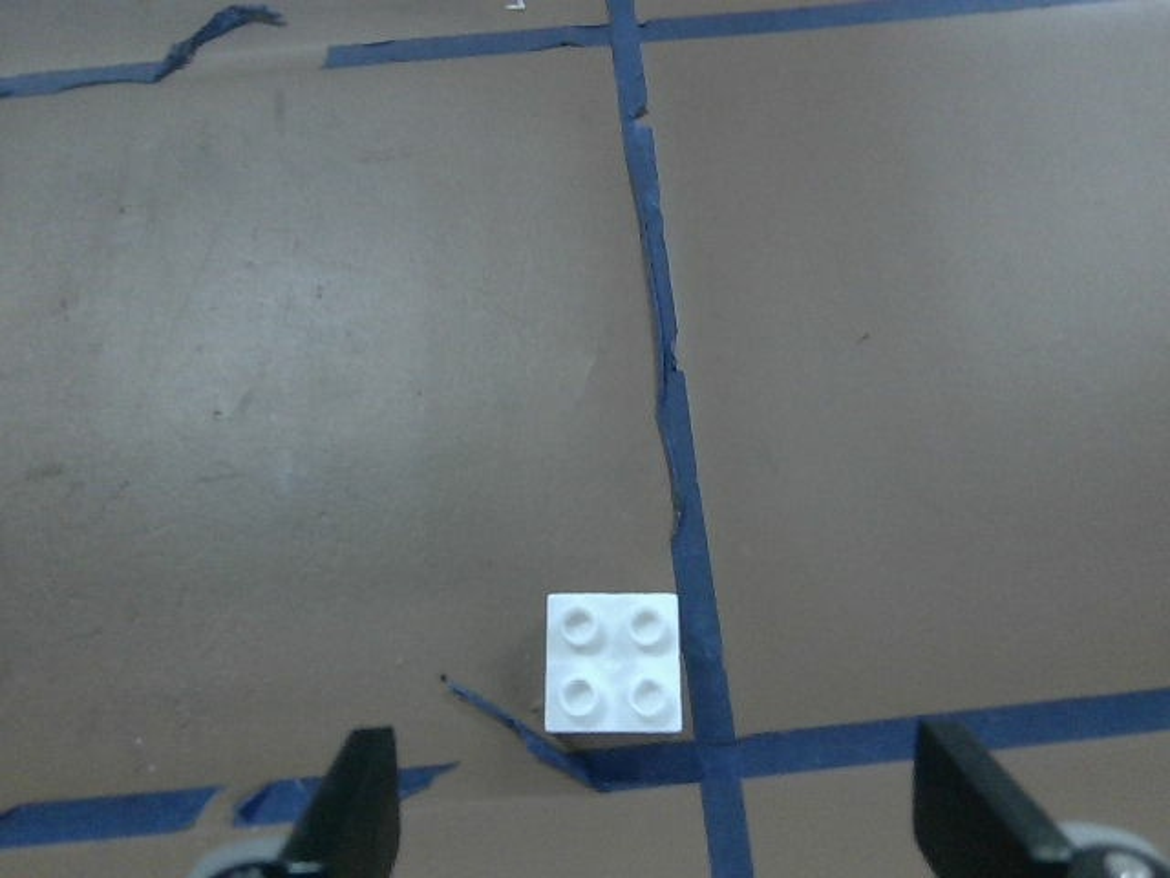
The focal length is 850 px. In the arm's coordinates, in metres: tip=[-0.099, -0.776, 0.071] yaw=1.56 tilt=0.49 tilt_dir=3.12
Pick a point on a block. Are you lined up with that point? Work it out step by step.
Block: pixel (611, 653)
Where the gripper would land: (637, 754)
Gap right in the image ≈ -0.007 m
Gap up in the image ≈ 0.021 m
Image right, in the arm's axes = (cos(yaw), sin(yaw)) = (cos(1.56), sin(1.56)) = (0.011, 1.000)
Image up, in the arm's axes = (-sin(yaw), cos(yaw)) = (-1.000, 0.011)
Move = gap right × image right + gap up × image up = -0.007 × (0.011, 1.000) + 0.021 × (-1.000, 0.011) = (-0.021, -0.007) m
Target = tip + move = (-0.099, -0.776) + (-0.021, -0.007) = (-0.120, -0.783) m
Length of the move = √((-0.021)² + (-0.007)²) = 0.022 m
Lined up (within 0.02 m)? 0.022 ≥ 0.02, so no
